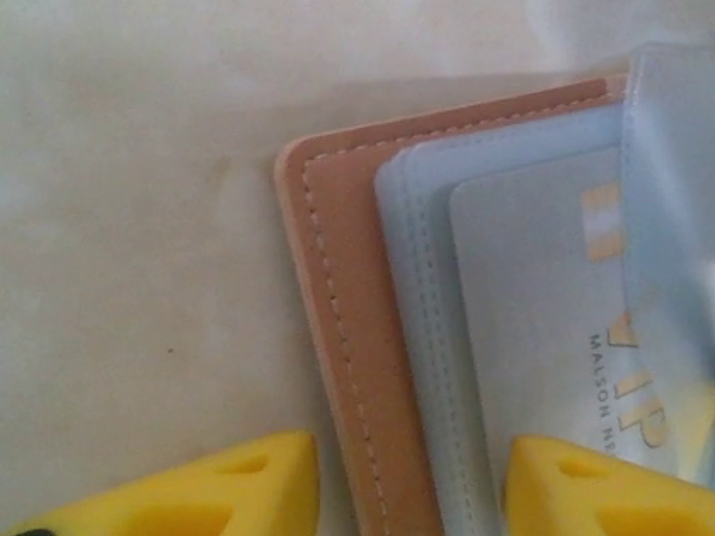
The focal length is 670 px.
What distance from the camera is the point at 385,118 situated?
98 mm

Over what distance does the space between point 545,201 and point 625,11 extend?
0.147ft

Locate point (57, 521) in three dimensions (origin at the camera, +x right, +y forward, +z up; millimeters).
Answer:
(-30, 70, -25)

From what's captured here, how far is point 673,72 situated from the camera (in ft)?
0.31

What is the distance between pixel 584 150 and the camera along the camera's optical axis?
0.09 metres

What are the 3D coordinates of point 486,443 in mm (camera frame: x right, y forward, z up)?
(19, 99, -26)

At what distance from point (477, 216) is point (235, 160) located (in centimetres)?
3.4

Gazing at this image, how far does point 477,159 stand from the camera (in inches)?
3.48

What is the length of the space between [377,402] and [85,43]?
0.06 metres

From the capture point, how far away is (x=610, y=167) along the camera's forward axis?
0.313ft

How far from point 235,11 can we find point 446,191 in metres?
0.04

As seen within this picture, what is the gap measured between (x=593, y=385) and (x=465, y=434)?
0.069 ft

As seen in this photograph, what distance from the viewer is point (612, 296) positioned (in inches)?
3.87

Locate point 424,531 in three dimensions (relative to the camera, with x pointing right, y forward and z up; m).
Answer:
(0.010, 0.104, -0.040)

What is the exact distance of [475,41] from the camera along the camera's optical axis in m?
0.10

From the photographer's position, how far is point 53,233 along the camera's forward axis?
0.09m

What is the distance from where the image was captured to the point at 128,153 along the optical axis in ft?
0.29

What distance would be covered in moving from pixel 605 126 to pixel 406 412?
0.05 meters
